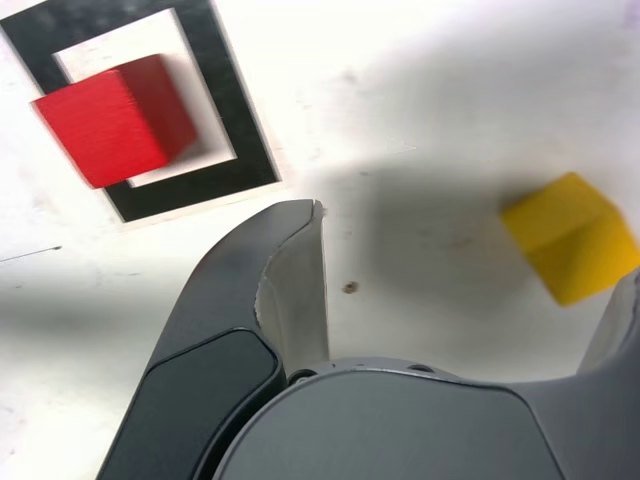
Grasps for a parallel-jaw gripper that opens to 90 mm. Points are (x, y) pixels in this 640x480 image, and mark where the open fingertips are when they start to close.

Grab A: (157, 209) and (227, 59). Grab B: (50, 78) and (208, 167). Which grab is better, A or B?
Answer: B

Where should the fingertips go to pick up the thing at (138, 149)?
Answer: [[69, 46], [178, 176]]

